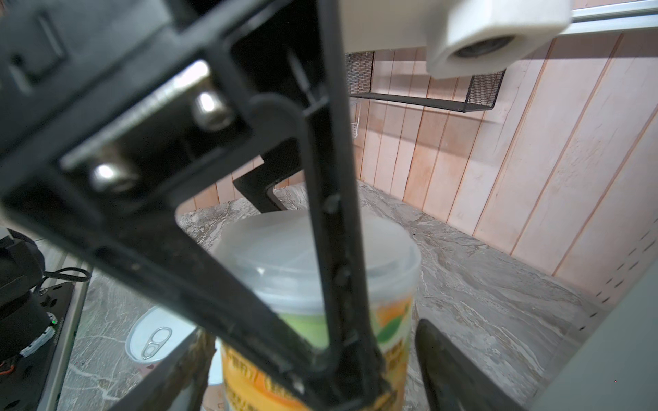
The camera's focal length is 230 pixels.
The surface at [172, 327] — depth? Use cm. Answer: 26.7 centimetres.
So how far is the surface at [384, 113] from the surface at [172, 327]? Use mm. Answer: 695 millimetres.
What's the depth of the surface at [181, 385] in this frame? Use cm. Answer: 7.0 centimetres.
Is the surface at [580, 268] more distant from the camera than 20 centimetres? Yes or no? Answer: Yes.
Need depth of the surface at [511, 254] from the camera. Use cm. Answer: 49.8 centimetres.
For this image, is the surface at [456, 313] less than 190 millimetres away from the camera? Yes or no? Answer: No.
